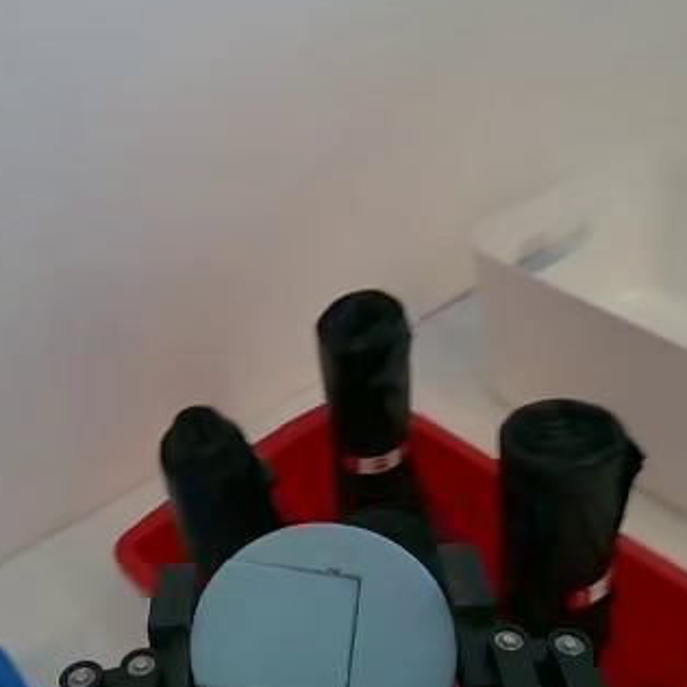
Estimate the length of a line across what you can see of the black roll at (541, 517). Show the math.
Physical size: about 4.2 cm
Endpoints: (502, 510), (616, 532)
Apparent size = sqrt((616 - 502)^2 + (532 - 510)^2) = 116 px
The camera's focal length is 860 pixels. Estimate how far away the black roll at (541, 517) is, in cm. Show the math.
Depth = focal length * physical size / apparent size = 860 * 4.2 / 116 = 31.1 cm
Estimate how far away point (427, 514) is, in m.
0.452
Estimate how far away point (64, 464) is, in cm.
50.1
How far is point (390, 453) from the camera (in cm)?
41.1
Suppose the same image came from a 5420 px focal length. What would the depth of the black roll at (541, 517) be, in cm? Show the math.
Depth = focal length * physical size / apparent size = 5420 * 4.2 / 116 = 196.2 cm
